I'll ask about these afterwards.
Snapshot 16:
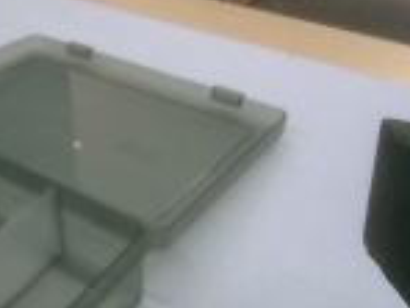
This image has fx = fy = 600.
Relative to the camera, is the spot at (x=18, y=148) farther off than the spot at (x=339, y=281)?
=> Yes
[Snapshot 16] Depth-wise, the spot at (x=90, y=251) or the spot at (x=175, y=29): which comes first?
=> spot at (x=90, y=251)
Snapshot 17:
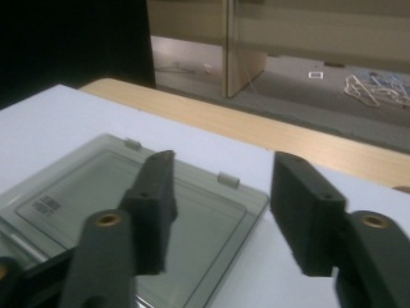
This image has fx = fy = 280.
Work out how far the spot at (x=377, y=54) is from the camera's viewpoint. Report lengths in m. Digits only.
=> 1.262
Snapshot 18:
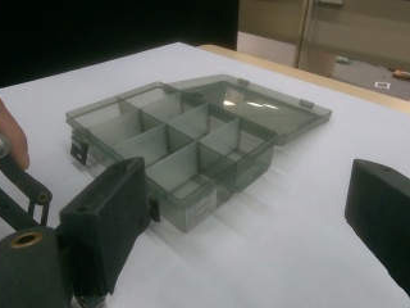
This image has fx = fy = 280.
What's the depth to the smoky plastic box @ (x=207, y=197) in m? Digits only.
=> 0.227
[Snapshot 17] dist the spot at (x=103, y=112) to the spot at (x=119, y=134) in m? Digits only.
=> 0.069
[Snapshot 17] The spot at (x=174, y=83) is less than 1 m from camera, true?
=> No
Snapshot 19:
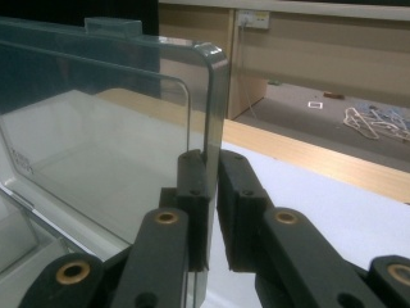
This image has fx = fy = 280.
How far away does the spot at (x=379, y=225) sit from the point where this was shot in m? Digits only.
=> 0.257
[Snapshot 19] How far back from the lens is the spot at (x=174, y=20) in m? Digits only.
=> 1.638
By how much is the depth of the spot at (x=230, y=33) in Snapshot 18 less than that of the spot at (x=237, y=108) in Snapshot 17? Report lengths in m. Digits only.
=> 0.459
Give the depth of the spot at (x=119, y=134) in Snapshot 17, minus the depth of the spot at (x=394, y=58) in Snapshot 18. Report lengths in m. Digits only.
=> -1.000
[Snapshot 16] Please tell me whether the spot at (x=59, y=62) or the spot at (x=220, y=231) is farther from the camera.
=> spot at (x=59, y=62)
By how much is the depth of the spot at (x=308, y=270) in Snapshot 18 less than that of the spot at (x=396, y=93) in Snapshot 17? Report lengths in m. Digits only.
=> 1.590
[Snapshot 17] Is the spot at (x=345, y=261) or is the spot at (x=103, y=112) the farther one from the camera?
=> spot at (x=103, y=112)
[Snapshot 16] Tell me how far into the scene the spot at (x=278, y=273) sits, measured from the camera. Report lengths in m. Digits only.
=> 0.284
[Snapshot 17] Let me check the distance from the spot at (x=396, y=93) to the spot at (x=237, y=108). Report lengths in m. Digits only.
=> 1.022
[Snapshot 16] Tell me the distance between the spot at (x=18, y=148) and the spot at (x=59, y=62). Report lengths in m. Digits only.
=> 0.098
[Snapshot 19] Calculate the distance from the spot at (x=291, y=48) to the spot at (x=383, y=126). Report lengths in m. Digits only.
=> 0.914
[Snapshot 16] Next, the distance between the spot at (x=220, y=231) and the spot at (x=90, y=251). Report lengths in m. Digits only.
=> 0.066
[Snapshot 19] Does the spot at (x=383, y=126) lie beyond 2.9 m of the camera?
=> No
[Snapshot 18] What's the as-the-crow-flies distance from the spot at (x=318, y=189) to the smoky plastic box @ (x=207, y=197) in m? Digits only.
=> 0.119
